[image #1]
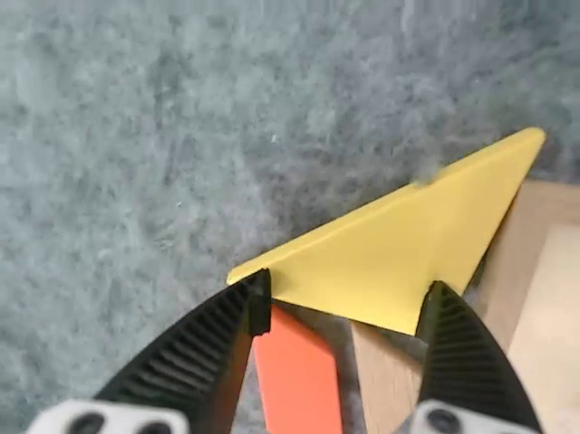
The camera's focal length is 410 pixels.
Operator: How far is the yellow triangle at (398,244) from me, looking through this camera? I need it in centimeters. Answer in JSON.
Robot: {"value_cm": 11.7}
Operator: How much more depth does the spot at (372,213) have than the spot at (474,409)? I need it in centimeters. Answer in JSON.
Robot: {"value_cm": 3.9}
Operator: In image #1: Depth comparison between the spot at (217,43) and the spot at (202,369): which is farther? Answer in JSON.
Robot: {"value": "spot at (217,43)"}
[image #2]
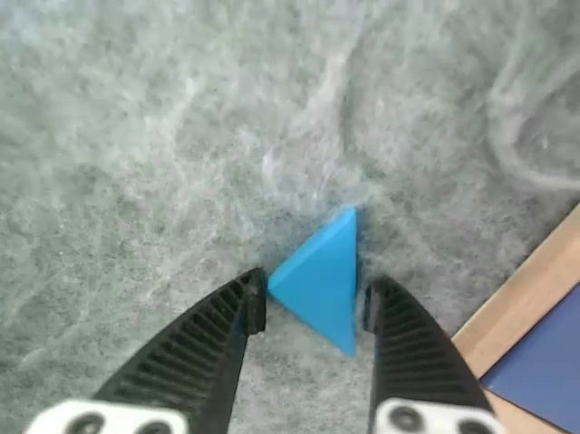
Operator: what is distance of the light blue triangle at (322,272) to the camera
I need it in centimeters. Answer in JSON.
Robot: {"value_cm": 11.3}
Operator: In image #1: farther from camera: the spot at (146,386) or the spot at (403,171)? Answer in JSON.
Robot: {"value": "spot at (403,171)"}
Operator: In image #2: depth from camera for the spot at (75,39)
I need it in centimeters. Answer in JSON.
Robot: {"value_cm": 10.1}
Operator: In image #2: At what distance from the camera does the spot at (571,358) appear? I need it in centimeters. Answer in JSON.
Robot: {"value_cm": 11.7}
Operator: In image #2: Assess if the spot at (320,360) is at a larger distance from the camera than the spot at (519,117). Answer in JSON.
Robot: {"value": true}
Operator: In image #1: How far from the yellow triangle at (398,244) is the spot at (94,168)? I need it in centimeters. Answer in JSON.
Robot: {"value_cm": 9.4}
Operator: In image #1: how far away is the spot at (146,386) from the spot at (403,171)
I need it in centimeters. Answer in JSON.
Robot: {"value_cm": 8.3}
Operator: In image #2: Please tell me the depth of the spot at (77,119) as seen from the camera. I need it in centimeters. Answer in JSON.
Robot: {"value_cm": 10.8}
